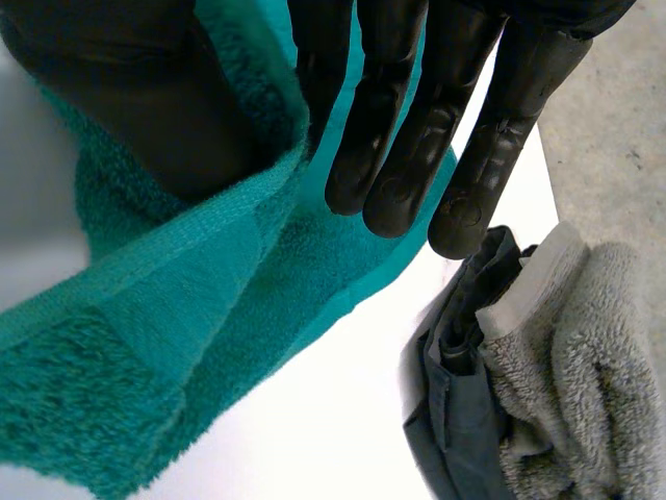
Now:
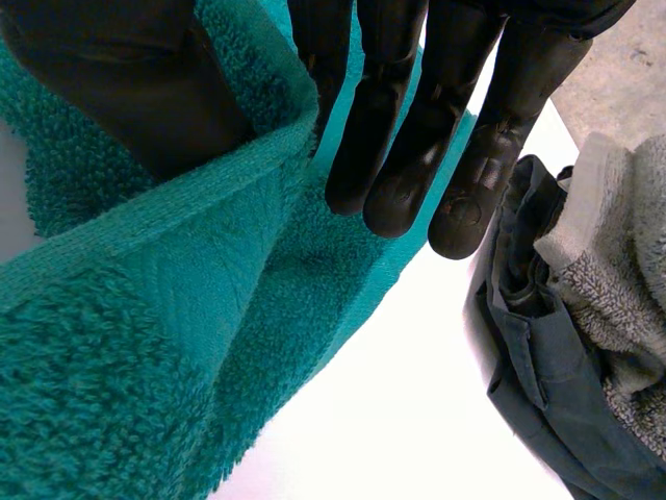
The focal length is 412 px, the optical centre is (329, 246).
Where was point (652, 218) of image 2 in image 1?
[571, 320]
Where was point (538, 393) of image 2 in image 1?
[443, 437]
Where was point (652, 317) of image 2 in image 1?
[550, 399]
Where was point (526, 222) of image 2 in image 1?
[480, 287]
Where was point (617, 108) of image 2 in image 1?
[602, 198]
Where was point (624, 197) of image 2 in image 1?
[563, 292]
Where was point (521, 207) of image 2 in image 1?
[481, 272]
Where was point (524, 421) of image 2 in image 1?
[427, 457]
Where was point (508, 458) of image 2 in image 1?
[404, 484]
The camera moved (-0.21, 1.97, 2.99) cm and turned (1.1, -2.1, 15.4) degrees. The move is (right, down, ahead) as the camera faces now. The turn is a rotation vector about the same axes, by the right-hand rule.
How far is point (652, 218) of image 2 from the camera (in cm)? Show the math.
Match in image 1: (571, 320)
Lens distortion: small
With the camera's turn undone = (571, 320) rotated by (-1.1, 2.1, -15.4) degrees = (605, 259)
Shift in x = 605 - 652 = -47 px
Pixels from centre = 605 - 329 = 276 px
Depth = (focal length × move right - pixels from centre × move ahead) / shift = (412 × (-0.21) - 276 × 2.99) / (-47) = (-86.52 - 825.24) / (-47) = -911.76 / (-47) = 19.4 cm
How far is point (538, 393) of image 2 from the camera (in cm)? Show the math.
Match in image 1: (443, 437)
Lens distortion: small
With the camera's turn undone = (443, 437) rotated by (-1.1, 2.1, -15.4) degrees = (509, 409)
Shift in x = 509 - 538 = -29 px
Pixels from centre = 509 - 329 = 180 px
Depth = (focal length × move right - pixels from centre × move ahead) / shift = (412 × (-0.21) - 180 × 2.99) / (-29) = (-86.52 - 538.2) / (-29) = -624.72 / (-29) = 21.5 cm
